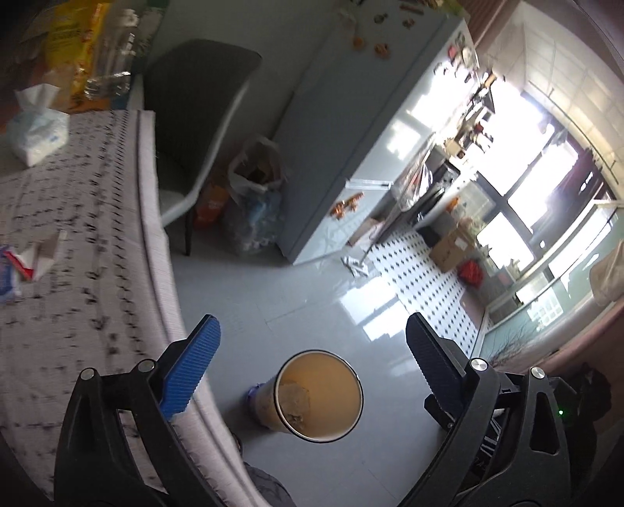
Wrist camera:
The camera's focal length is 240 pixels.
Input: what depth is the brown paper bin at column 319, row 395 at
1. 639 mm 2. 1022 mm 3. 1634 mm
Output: 1
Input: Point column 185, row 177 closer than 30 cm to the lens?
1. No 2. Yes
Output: 1
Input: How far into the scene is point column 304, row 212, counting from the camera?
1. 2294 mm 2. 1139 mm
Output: 2
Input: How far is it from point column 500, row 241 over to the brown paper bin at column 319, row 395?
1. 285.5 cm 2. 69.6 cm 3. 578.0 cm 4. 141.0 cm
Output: 1
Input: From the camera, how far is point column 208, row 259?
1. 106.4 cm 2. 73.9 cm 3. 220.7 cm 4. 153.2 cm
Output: 1
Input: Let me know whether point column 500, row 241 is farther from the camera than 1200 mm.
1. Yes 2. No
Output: 1
